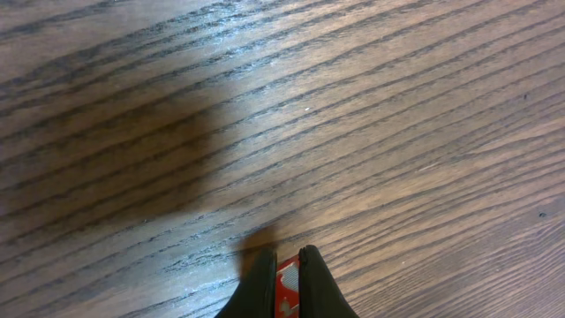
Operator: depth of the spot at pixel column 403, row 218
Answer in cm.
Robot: 14.4
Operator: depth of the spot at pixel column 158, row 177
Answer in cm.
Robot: 10.1
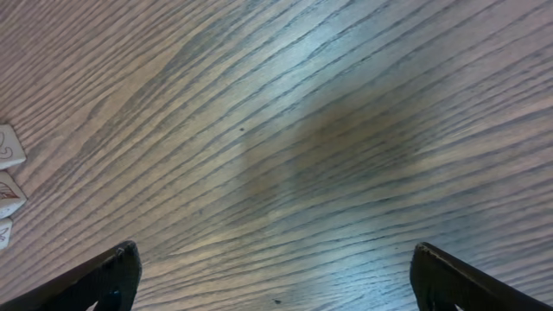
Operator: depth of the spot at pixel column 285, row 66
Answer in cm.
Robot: 15.9
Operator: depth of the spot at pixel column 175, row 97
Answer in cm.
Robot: 17.8
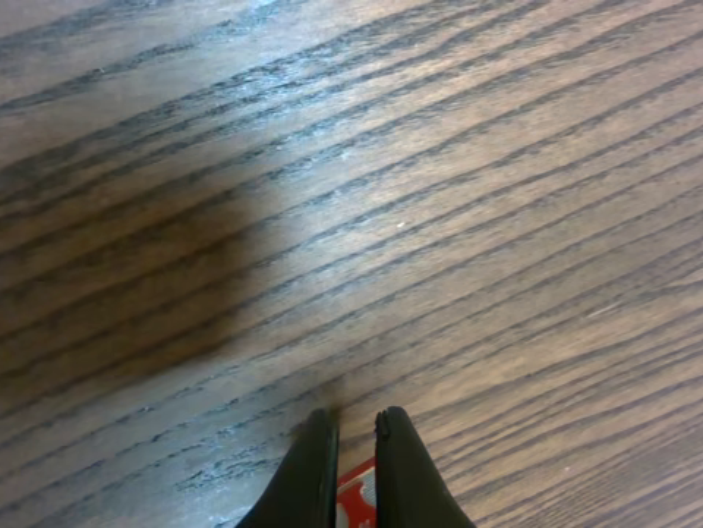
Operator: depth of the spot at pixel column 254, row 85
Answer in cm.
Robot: 10.3
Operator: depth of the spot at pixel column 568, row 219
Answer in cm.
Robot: 13.3
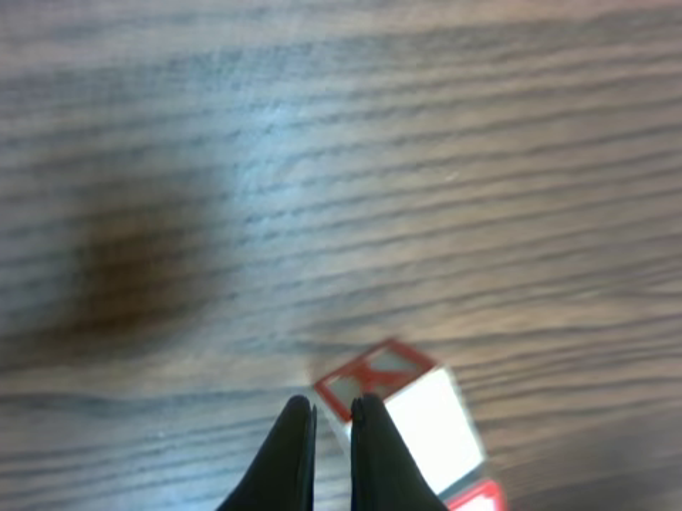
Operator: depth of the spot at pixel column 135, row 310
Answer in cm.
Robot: 12.0
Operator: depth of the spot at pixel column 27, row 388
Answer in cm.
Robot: 11.3
